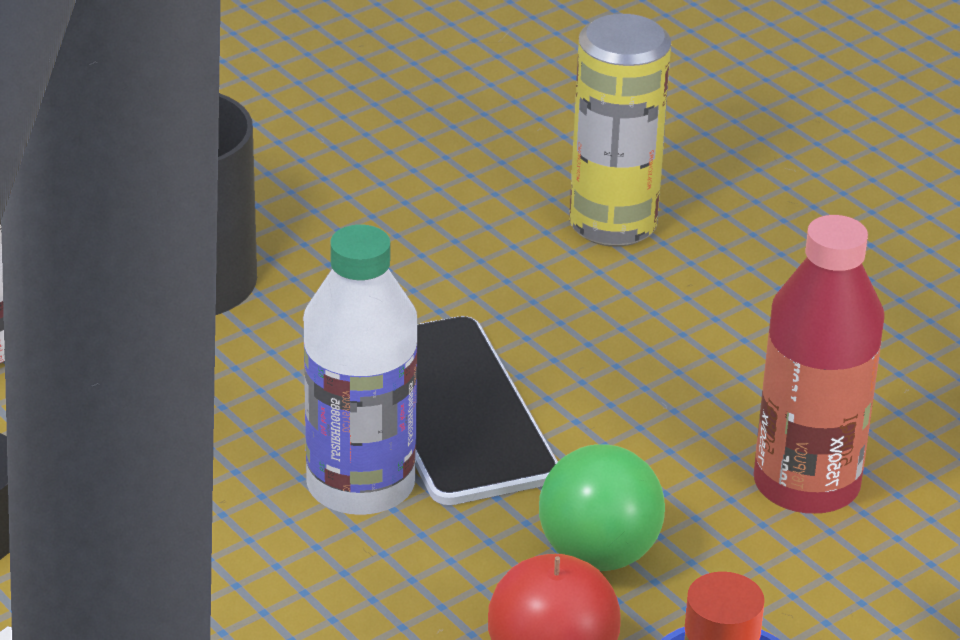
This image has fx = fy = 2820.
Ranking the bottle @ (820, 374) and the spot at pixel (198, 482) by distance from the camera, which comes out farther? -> the bottle @ (820, 374)
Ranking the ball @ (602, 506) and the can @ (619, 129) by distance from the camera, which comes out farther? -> the can
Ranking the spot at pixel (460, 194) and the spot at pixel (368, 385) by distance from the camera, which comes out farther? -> the spot at pixel (460, 194)
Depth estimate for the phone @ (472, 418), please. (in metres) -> 1.53 m
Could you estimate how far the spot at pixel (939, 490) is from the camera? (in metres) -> 1.51 m
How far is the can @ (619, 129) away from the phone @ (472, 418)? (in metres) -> 0.20 m
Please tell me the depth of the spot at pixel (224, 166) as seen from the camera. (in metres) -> 1.56 m
